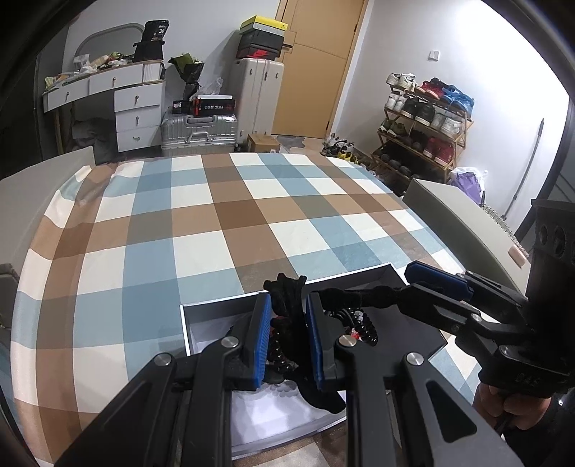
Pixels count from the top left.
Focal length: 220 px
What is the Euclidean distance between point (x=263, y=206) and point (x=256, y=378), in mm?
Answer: Approx. 285mm
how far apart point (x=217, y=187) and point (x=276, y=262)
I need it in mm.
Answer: Approx. 179mm
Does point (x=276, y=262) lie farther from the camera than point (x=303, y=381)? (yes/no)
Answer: Yes
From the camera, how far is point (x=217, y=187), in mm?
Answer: Approx. 344mm
